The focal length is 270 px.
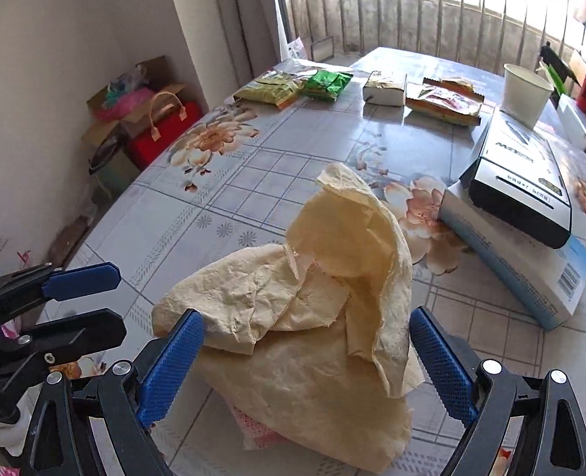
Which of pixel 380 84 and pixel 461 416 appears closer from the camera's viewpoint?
pixel 461 416

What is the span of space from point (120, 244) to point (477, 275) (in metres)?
0.28

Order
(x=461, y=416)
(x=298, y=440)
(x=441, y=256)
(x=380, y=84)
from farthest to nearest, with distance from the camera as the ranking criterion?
(x=380, y=84)
(x=441, y=256)
(x=298, y=440)
(x=461, y=416)

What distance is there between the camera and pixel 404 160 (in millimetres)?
213

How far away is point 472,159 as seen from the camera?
7.89 inches

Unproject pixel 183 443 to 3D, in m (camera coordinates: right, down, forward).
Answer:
(-0.064, 0.115, 0.108)

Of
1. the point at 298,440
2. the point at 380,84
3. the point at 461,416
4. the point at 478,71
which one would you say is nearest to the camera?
the point at 461,416

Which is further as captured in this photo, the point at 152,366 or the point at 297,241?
the point at 297,241

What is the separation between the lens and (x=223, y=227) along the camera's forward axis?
0.20 m

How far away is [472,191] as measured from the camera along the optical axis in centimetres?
13.8

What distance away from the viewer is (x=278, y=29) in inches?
33.19

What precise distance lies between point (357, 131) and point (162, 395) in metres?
0.26

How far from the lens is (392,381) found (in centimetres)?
8.5

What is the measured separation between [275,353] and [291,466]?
64mm

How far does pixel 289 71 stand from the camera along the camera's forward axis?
0.34 metres

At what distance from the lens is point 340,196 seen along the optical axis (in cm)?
11.8

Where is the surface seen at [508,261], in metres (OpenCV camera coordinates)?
(0.136, 0.015, 0.128)

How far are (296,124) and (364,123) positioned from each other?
72mm

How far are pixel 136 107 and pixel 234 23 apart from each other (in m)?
0.55

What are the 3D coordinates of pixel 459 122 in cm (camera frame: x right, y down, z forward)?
(18.6, -13.2, 23.9)

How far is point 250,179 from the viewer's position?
22.5 centimetres

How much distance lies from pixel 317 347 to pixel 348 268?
0.04 meters
